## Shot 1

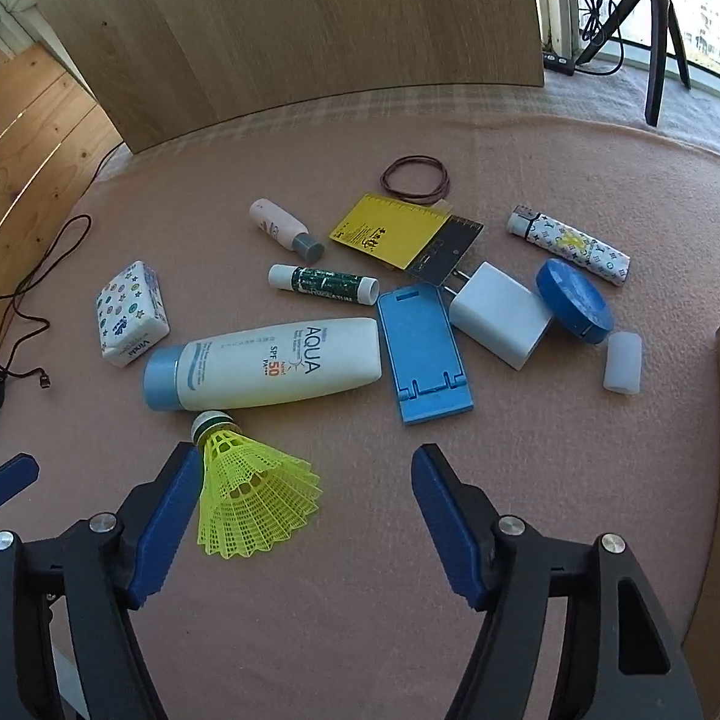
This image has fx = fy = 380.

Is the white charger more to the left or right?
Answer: Right.
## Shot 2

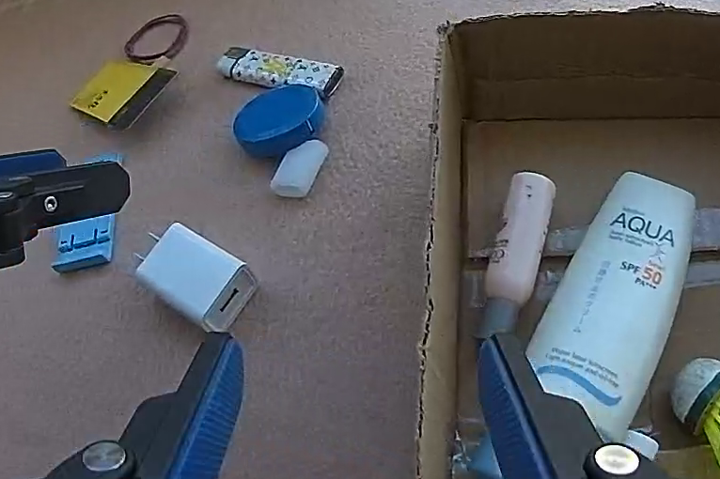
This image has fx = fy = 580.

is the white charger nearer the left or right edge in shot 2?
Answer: Left.
